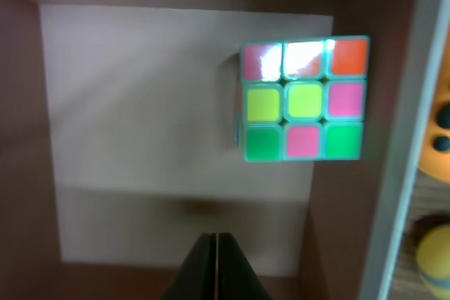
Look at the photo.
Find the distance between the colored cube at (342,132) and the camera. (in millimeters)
129 millimeters
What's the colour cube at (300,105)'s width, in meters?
0.058 meters
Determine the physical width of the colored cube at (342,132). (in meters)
0.018 meters
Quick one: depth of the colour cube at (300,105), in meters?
0.125 meters
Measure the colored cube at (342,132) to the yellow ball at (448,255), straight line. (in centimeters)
11.5 centimeters
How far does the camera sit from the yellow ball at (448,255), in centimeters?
16.4 centimeters
